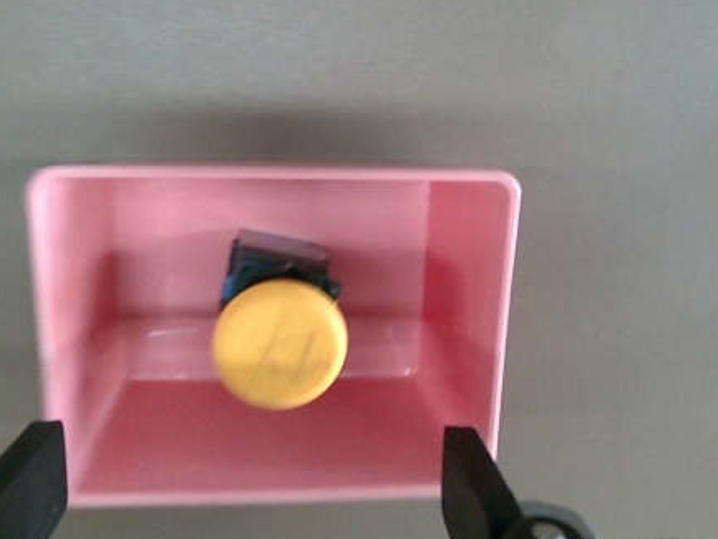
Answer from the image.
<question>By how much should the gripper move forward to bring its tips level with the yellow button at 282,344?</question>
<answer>The yellow button at 282,344 is 21mm ahead.</answer>
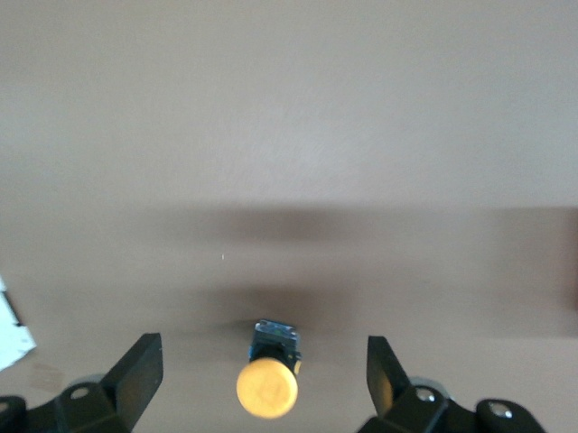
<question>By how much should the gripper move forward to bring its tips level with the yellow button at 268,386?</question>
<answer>The yellow button at 268,386 is 46mm ahead.</answer>
